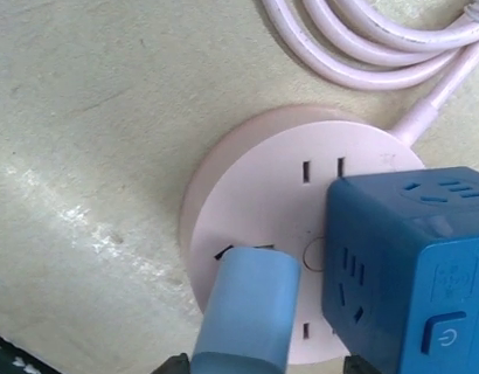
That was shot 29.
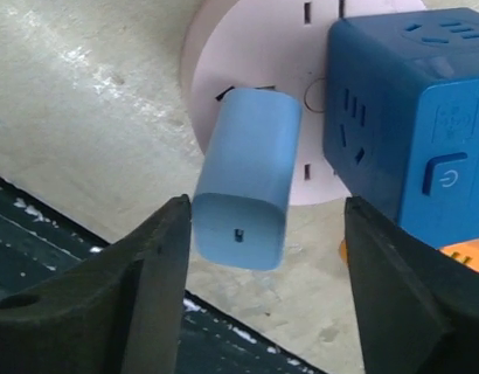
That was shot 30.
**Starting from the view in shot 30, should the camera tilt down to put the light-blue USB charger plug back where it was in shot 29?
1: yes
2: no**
2

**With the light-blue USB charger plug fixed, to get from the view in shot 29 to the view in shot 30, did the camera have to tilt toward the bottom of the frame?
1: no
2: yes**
2

